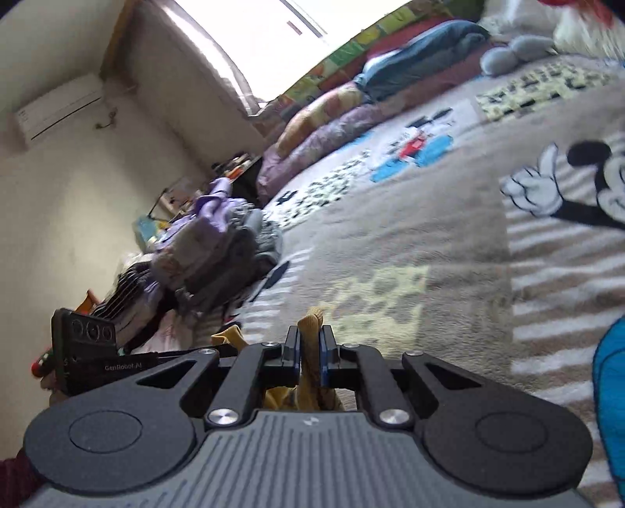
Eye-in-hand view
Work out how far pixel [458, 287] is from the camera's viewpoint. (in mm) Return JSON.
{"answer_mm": 217}

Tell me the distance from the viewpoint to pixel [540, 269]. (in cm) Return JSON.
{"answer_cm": 16.4}

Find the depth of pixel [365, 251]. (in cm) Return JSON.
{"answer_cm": 36.5}

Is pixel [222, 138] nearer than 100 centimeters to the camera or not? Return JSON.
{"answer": false}

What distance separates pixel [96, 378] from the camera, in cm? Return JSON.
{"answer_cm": 17.1}

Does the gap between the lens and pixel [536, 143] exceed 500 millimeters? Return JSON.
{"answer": false}

